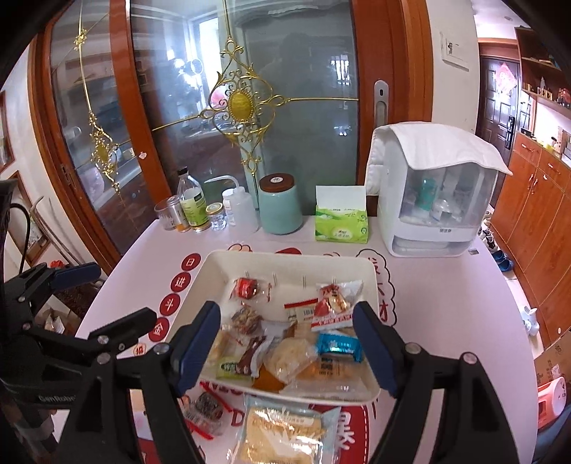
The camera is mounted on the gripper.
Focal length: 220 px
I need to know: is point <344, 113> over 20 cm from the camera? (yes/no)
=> yes
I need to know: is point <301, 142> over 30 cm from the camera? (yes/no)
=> yes
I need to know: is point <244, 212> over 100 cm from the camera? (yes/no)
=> no
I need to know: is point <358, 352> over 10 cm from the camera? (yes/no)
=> yes
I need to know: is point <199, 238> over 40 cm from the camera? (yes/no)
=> yes
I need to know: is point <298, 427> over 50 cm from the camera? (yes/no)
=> no
